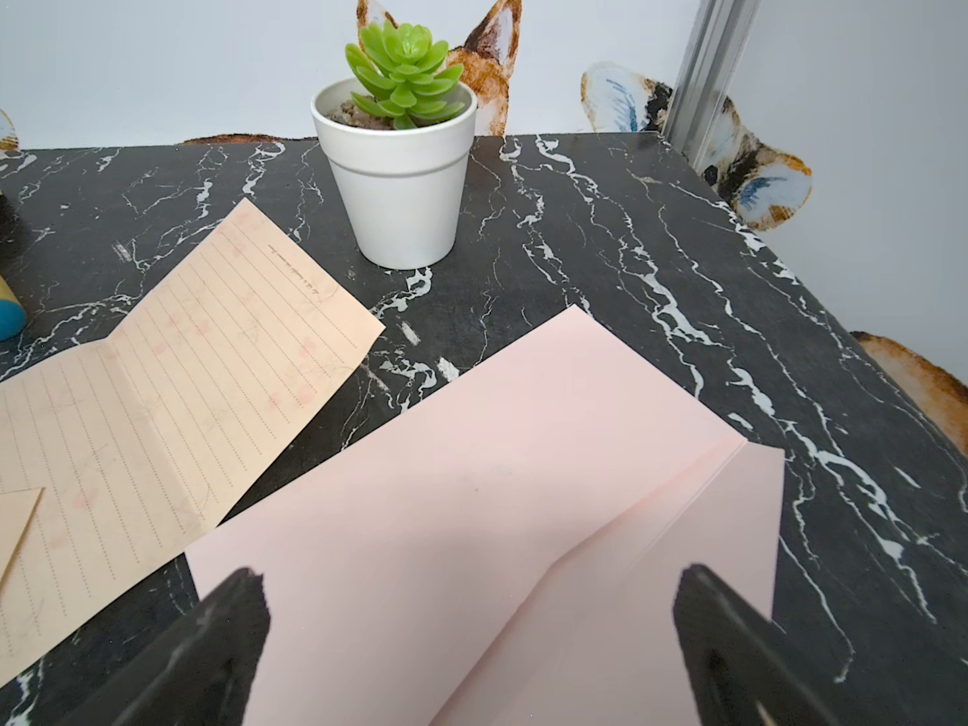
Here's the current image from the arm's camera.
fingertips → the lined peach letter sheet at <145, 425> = 0.185 m
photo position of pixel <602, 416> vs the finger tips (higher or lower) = higher
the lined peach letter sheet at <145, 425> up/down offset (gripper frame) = down by 0.037 m
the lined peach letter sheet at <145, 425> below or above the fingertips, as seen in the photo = above
